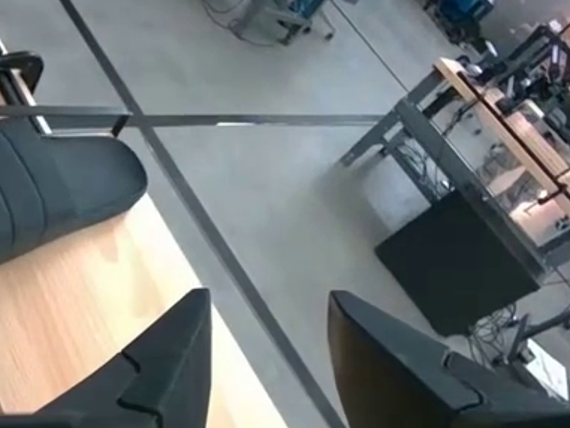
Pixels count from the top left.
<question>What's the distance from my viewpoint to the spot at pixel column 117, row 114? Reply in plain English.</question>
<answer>The depth of the spot at pixel column 117, row 114 is 0.477 m.</answer>
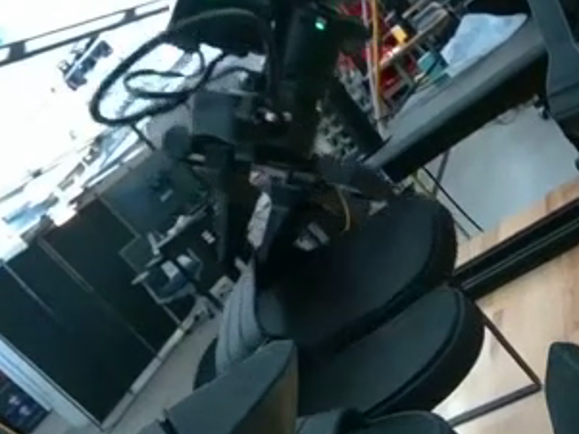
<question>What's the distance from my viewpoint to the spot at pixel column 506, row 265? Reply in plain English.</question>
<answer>The depth of the spot at pixel column 506, row 265 is 0.738 m.</answer>
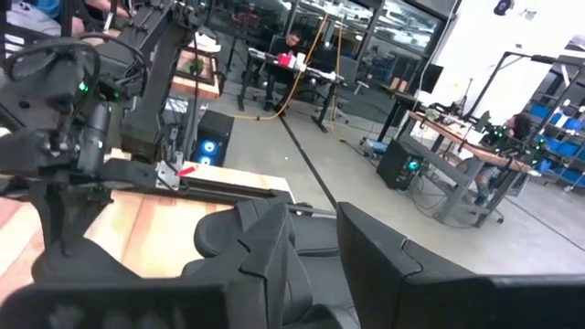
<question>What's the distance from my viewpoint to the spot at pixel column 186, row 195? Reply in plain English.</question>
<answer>The depth of the spot at pixel column 186, row 195 is 0.700 m.</answer>
